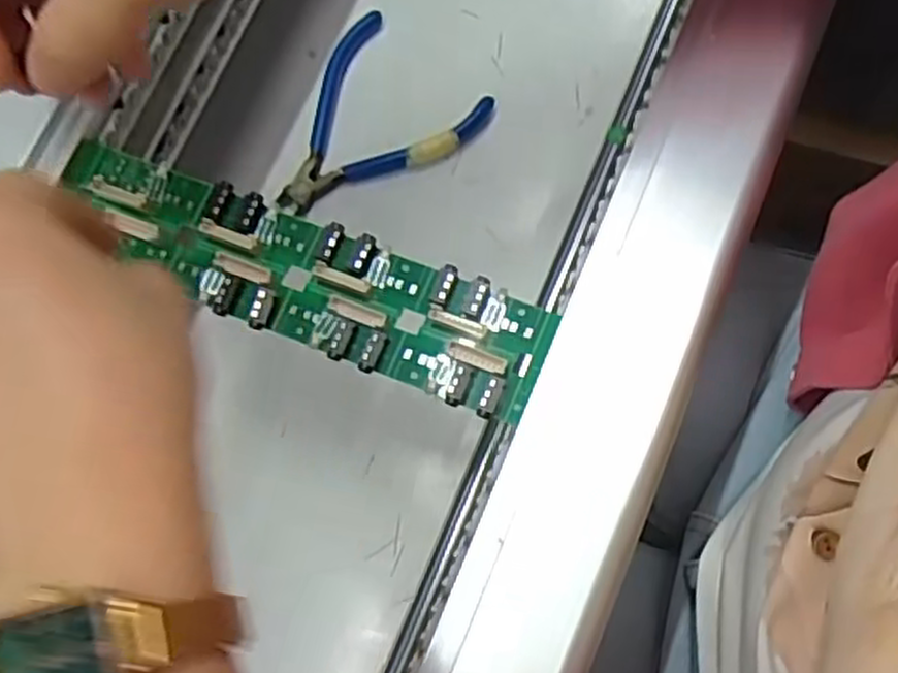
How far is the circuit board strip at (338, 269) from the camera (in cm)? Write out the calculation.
Opposite edges: (62, 181), (542, 366)
Physical size parallel to the image plane: about 17.8 cm
Size in the image = sqrt((542 - 62)^2 + (366 - 181)^2) = 514 px
Focal length: about 820 px
Depth = focal length * physical size / size in the image = 820 * 17.8 / 514 = 28.4 cm
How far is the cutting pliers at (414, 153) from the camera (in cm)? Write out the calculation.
Opposite edges: (277, 203), (493, 98)
Physical size parallel to the image plane: about 11.8 cm
Size in the image = sqrt((493 - 277)^2 + (203 - 98)^2) = 240 px
Depth = focal length * physical size / size in the image = 820 * 11.8 / 240 = 40.3 cm
